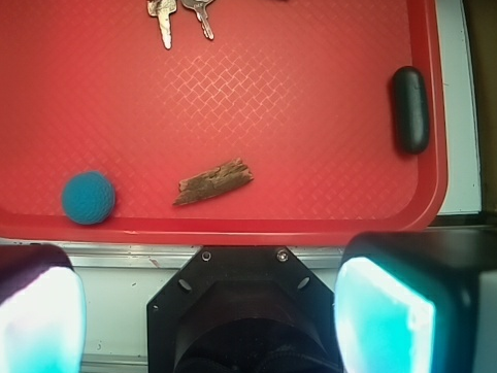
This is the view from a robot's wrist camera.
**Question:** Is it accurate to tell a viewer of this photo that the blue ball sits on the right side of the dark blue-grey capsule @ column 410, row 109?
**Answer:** no

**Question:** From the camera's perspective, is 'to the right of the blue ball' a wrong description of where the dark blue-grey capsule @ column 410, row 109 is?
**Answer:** no

